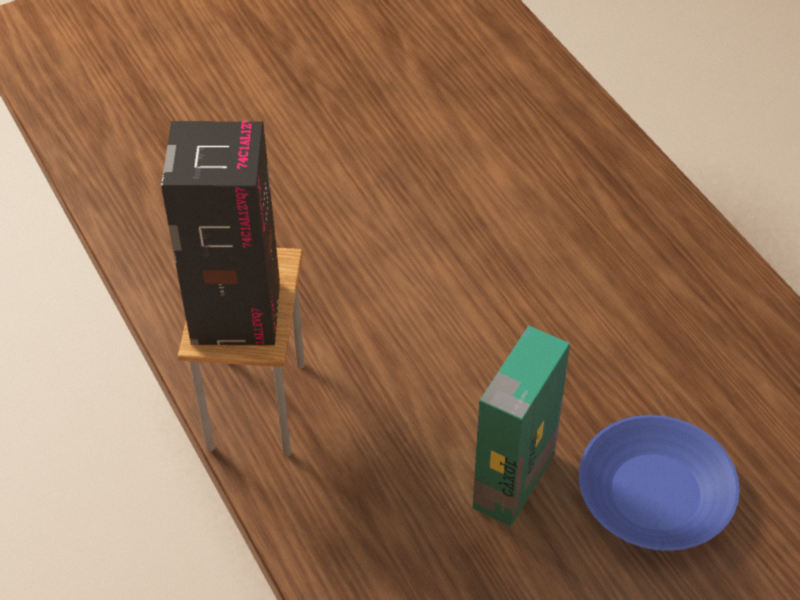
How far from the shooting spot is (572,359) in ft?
4.806

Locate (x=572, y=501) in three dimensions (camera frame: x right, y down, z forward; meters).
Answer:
(0.160, 0.187, 1.360)

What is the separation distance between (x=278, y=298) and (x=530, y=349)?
22.9 centimetres

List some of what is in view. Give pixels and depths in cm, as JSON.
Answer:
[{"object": "plate", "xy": [659, 482], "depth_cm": 136.8}]

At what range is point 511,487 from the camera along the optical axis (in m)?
1.293

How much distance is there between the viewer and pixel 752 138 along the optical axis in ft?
8.389

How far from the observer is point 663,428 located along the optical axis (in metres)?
1.390

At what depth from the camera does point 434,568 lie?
1.316 m

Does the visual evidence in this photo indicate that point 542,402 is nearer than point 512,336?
Yes

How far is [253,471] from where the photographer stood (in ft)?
4.535

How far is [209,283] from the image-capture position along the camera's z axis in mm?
1209

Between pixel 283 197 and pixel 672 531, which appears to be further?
pixel 283 197

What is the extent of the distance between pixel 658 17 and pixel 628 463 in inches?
61.75

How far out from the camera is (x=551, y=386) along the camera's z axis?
126.1 cm

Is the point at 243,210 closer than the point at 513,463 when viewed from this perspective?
Yes

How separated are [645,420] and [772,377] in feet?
0.499

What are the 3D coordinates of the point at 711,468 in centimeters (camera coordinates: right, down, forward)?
(29.0, 15.7, 136.7)

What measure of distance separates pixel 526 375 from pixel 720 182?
4.435ft
